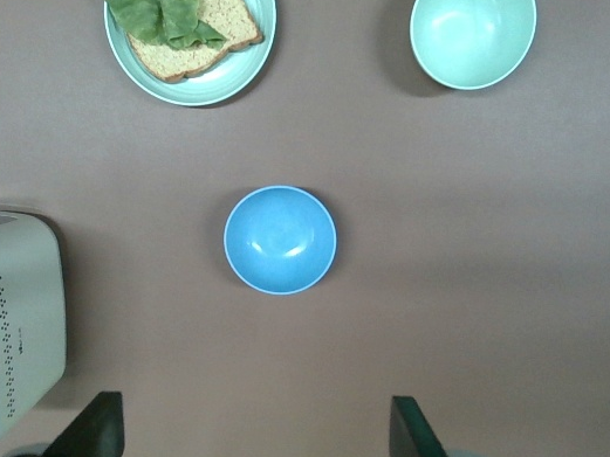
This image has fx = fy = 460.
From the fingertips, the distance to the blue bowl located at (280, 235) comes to 43.4 cm.
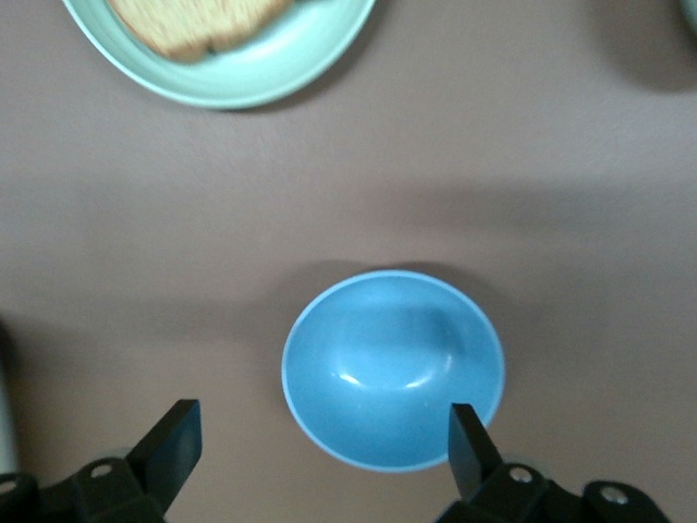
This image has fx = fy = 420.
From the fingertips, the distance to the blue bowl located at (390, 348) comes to 14.2 cm.
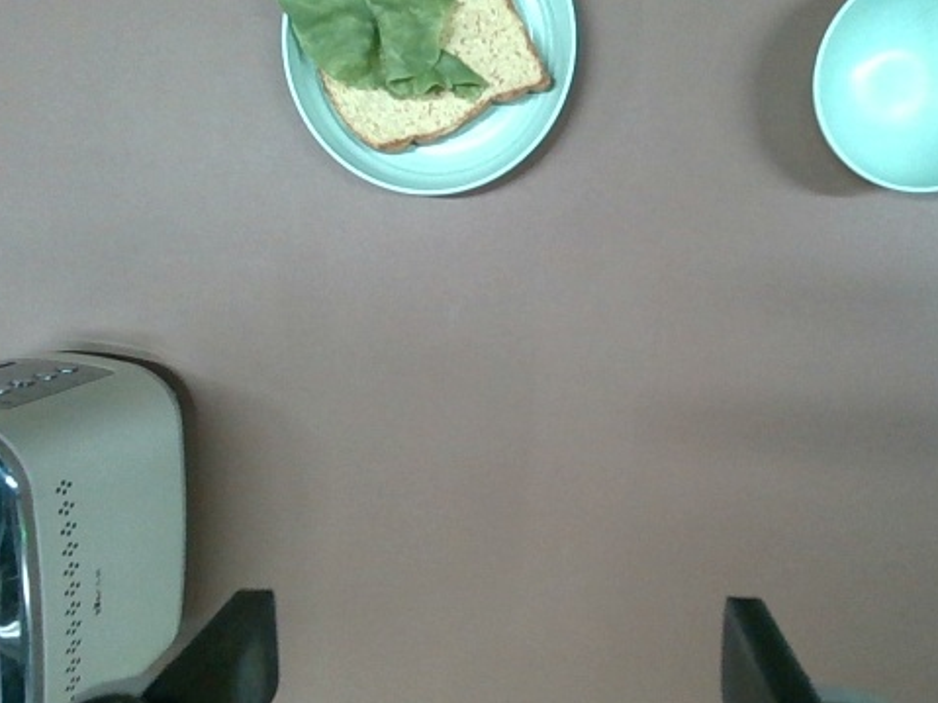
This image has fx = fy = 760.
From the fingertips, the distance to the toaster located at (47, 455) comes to 39.6 cm.
